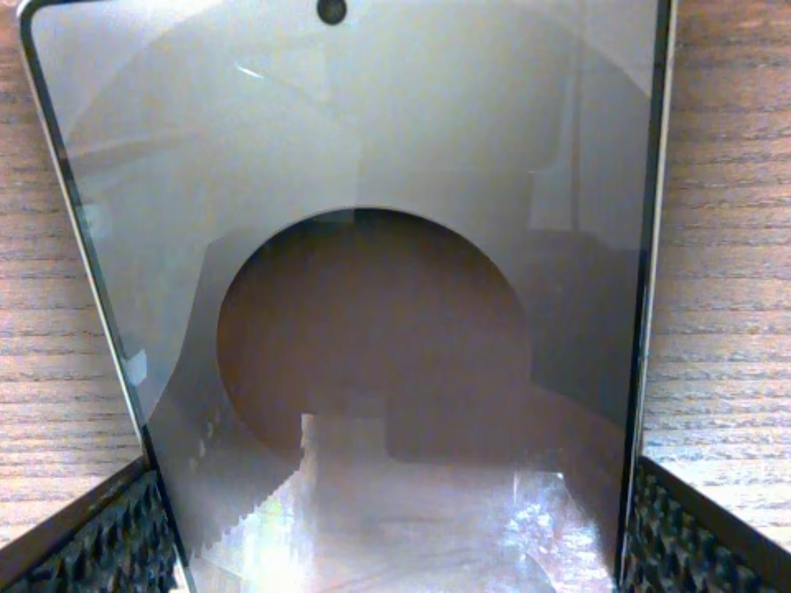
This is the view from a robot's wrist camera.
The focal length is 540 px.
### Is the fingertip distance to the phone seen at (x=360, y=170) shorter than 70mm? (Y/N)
Y

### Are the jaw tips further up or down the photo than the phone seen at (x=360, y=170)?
down

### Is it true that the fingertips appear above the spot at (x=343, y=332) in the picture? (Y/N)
N

